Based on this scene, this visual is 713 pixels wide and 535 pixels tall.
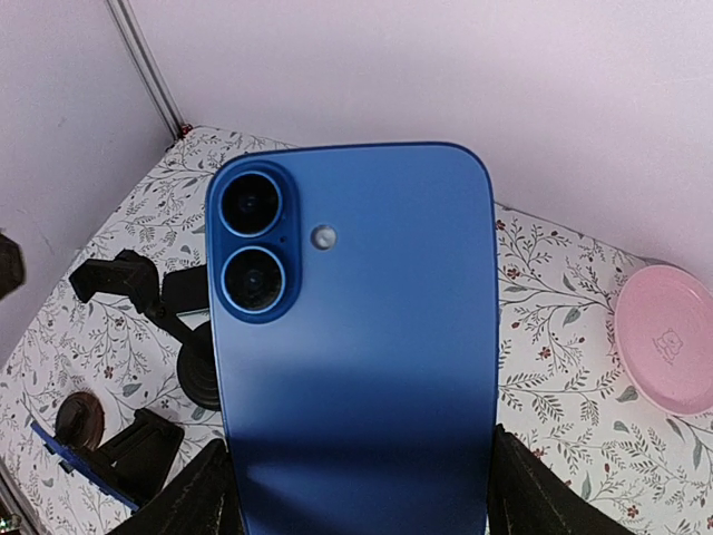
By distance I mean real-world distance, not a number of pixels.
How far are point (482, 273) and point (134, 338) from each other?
0.50 metres

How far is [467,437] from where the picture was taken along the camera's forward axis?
8.6cm

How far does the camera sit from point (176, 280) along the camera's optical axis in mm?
477

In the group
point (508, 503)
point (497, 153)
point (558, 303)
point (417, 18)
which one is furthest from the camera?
point (497, 153)

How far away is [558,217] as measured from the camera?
462mm

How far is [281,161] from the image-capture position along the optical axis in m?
0.09

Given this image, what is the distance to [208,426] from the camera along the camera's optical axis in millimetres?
376

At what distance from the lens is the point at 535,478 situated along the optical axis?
0.220ft

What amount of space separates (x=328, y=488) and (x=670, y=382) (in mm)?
453

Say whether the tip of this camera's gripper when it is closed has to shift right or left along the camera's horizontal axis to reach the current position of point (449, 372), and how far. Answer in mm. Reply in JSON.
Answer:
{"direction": "right", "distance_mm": 20}

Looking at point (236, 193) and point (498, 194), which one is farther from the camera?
point (498, 194)

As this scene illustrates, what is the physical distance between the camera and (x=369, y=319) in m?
0.09

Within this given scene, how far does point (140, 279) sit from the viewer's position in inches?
9.06

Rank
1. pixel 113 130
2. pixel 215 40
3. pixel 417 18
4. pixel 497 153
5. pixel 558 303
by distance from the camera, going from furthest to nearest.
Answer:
pixel 113 130 → pixel 215 40 → pixel 497 153 → pixel 558 303 → pixel 417 18

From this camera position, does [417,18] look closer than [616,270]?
Yes

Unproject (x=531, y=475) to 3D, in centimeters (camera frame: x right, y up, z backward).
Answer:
(3.8, -4.6, -6.9)

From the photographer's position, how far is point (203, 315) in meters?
0.45

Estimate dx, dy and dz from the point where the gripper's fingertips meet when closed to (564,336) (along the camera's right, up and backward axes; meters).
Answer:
(0.235, -0.029, -0.294)

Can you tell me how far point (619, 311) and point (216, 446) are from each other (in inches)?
17.54

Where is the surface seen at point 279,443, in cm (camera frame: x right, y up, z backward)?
(-2.0, -4.5, -8.8)

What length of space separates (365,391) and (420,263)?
0.03 meters

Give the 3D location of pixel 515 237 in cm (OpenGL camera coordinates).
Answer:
(20.5, 3.5, -46.5)

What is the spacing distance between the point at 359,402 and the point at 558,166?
0.42 meters

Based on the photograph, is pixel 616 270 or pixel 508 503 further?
pixel 616 270

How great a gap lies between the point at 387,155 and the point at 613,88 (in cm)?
35.4

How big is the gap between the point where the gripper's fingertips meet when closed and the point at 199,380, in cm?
35.7

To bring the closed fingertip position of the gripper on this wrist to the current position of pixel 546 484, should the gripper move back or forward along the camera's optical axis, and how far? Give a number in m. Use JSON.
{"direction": "back", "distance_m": 0.029}
